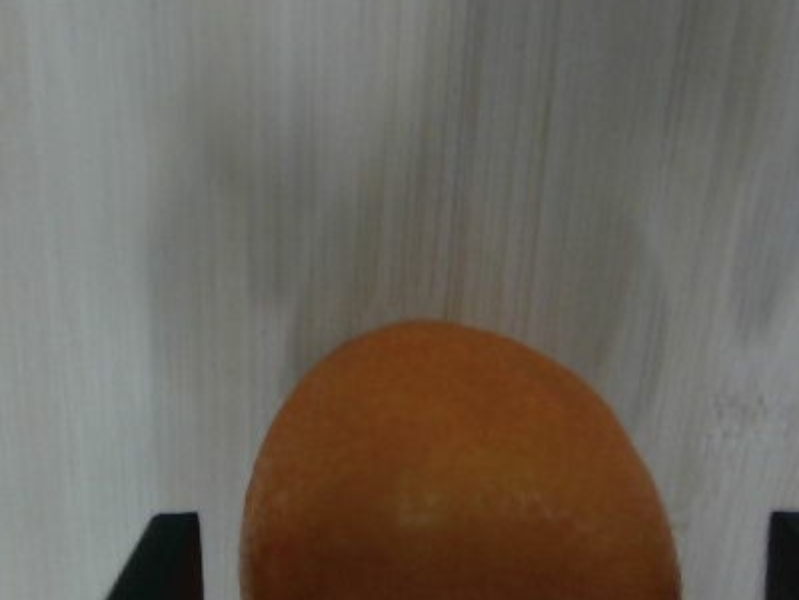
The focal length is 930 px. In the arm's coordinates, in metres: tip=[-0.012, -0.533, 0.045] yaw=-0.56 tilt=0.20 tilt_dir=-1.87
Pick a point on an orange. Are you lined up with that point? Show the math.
Orange: at (454, 521)
Where the gripper would land: (456, 432)
Gap right in the picture ≈ -0.006 m
Gap up in the picture ≈ 0.023 m, after correcting for the viewing angle (in raw pixels, the point is below the landing spot)
Picture right, in the arm's axes = (cos(yaw), sin(yaw)) = (cos(-0.56), sin(-0.56)) = (0.847, -0.531)
Picture up, in the arm's axes = (-sin(yaw), cos(yaw)) = (0.531, 0.847)
Move = gap right * picture right + gap up * picture up = -0.006 * (0.847, -0.531) + 0.023 * (0.531, 0.847) = (0.007, 0.023) m
Target = tip + move = (-0.012, -0.533) + (0.007, 0.023) = (-0.005, -0.510) m
Distance to move = sqrt(0.007^2 + 0.023^2) = 0.024 m
Lined up (within 0.02 m)? 0.024 >= 0.02, so no
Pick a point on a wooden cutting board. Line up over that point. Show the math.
Wooden cutting board: at (254, 43)
Where the gripper would land: (456, 432)
Gap right in the picture ≈ -0.036 m
Gap up in the picture ≈ 0.081 m
Picture right, in the arm's axes = (cos(yaw), sin(yaw)) = (cos(-0.56), sin(-0.56)) = (0.847, -0.531)
Picture up, in the arm's axes = (-sin(yaw), cos(yaw)) = (0.531, 0.847)
Move = gap right * picture right + gap up * picture up = -0.036 * (0.847, -0.531) + 0.081 * (0.531, 0.847) = (0.013, 0.088) m
Target = tip + move = (-0.012, -0.533) + (0.013, 0.088) = (0.001, -0.445) m
Distance to move = sqrt(0.013^2 + 0.088^2) = 0.089 m
Already lined up (within 0.02 m)? 0.089 >= 0.02, so no
